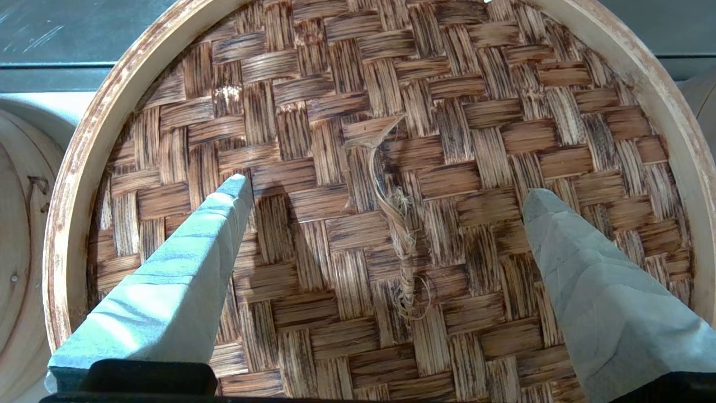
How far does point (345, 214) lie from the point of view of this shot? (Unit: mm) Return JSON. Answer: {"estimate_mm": 143}
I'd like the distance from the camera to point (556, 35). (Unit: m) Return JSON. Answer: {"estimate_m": 0.148}
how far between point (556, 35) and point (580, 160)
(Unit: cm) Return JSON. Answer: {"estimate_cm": 5.2}
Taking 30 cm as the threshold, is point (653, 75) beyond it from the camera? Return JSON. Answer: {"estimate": false}
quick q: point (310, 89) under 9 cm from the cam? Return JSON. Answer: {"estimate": false}
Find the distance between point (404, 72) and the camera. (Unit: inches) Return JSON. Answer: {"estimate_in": 5.8}
